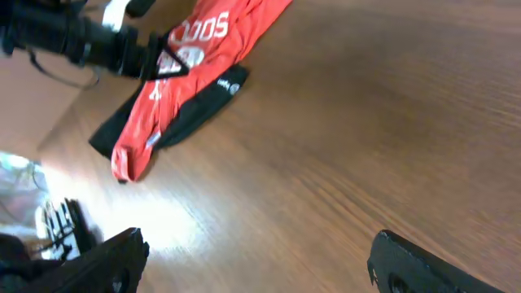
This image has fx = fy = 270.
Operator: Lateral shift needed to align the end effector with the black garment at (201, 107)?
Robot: 104 millimeters to the left
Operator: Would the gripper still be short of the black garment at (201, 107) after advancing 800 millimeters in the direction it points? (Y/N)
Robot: N
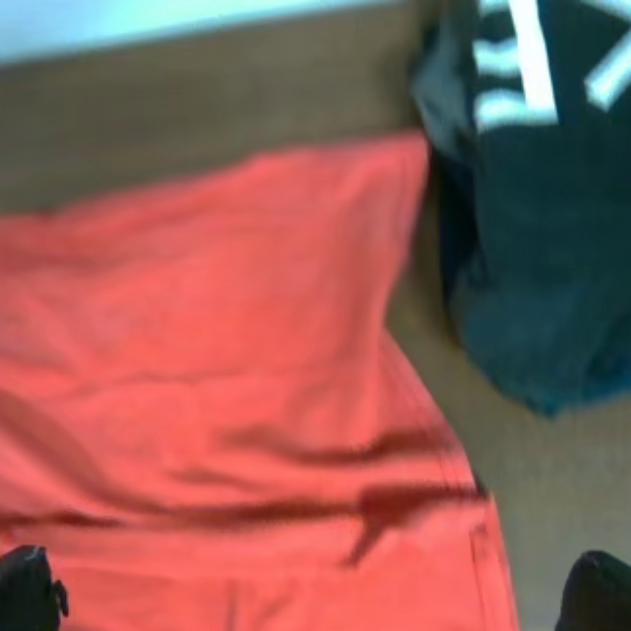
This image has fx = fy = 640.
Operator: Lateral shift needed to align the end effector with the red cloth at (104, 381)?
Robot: 136 millimeters to the left
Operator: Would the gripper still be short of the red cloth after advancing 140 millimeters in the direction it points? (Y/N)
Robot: Y
